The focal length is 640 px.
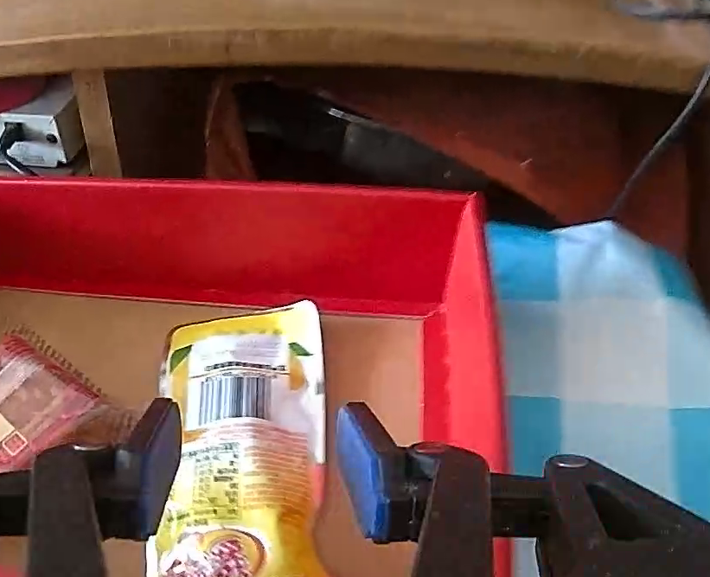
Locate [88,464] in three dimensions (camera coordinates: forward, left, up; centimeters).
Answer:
(9.4, 4.2, -2.9)

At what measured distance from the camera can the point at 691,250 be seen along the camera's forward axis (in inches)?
17.42

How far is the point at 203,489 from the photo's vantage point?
23.0cm

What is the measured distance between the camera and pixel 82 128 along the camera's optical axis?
0.323 meters

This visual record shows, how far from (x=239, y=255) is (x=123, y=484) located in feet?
0.691

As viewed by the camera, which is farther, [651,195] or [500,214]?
[651,195]

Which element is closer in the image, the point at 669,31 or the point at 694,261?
the point at 669,31

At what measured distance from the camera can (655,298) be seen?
11.79 inches

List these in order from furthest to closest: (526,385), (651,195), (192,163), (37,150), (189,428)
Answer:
(651,195) → (192,163) → (37,150) → (526,385) → (189,428)

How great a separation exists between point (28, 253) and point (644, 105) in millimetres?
431

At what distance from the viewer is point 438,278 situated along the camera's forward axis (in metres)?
0.304

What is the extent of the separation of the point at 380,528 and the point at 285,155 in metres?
0.303

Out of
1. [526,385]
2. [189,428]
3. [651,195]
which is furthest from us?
[651,195]

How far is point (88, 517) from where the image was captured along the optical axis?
7.2 cm

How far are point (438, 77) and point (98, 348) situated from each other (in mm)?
238

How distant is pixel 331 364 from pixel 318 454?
0.163 feet

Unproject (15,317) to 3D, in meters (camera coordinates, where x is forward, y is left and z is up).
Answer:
(0.302, 0.175, -0.016)

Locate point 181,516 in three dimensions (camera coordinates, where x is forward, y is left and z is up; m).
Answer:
(0.223, 0.062, -0.085)

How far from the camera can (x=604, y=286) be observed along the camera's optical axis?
1.009 ft

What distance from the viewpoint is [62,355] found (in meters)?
0.288

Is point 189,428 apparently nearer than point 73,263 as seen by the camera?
Yes

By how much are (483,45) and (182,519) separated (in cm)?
22.3

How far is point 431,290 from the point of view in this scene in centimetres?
30.9
